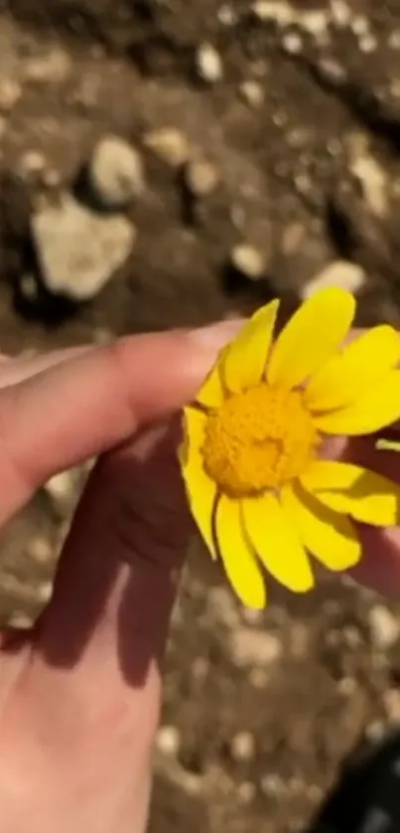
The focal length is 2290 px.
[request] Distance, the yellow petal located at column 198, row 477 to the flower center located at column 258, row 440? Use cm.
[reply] Around 1.0 cm.
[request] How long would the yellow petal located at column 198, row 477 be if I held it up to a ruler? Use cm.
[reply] Around 1.9 cm.
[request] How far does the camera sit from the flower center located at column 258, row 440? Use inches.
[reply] Around 11.7 in.
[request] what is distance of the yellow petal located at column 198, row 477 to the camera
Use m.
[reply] Around 0.293 m.
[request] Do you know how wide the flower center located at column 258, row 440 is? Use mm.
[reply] Around 15 mm.
